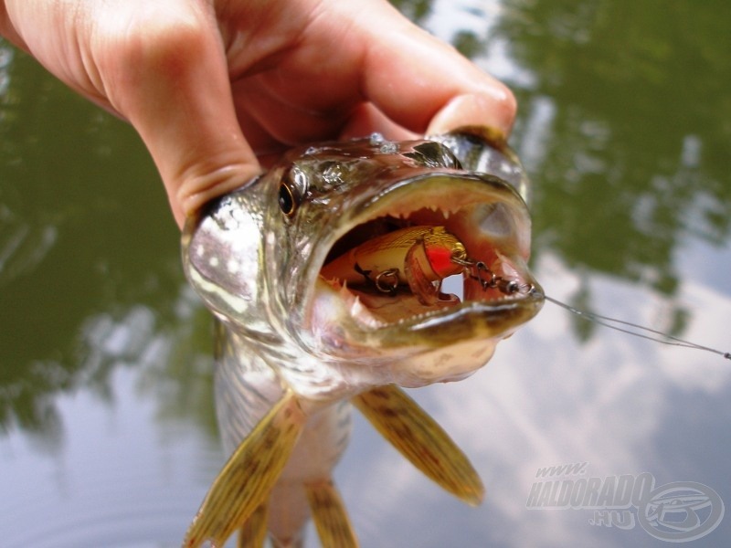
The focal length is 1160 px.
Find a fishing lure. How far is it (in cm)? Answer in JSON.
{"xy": [402, 262], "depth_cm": 27.9}
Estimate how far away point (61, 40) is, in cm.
33.4
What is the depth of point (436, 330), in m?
0.254
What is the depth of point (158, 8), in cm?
31.5
